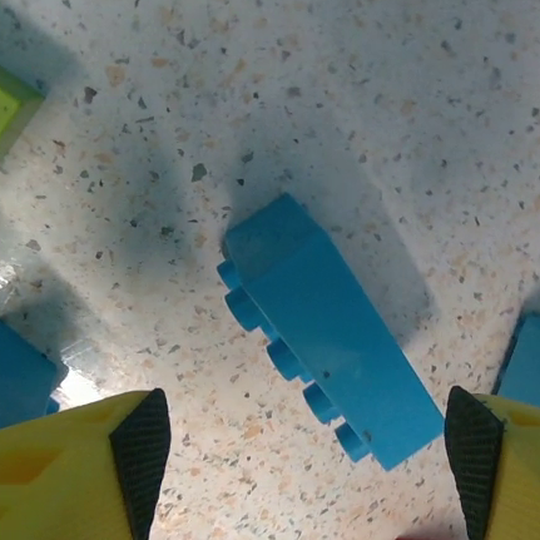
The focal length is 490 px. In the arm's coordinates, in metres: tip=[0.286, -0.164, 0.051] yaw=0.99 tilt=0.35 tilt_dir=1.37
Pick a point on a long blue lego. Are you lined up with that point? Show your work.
Long blue lego: pixel (320, 327)
Going straight down, the gripper lands at: (289, 377)
Offset right in the picture ≈ 0.006 m
Offset up in the picture ≈ 0.013 m
Picture right, in the arm's axes = (cos(yaw), sin(yaw)) = (cos(0.99), sin(0.99)) = (0.549, 0.836)
Picture up, in the arm's axes = (-sin(yaw), cos(yaw)) = (-0.836, 0.549)
Move = offset right × picture right + offset up × picture up = 0.006 × (0.549, 0.836) + 0.013 × (-0.836, 0.549) = (-0.008, 0.012) m
Target = tip + move = (0.286, -0.164) + (-0.008, 0.012) = (0.278, -0.152) m
Distance to move = √((-0.008)² + 0.012²) = 0.014 m
Lined up (within 0.02 m)? 0.014 < 0.02, so yes
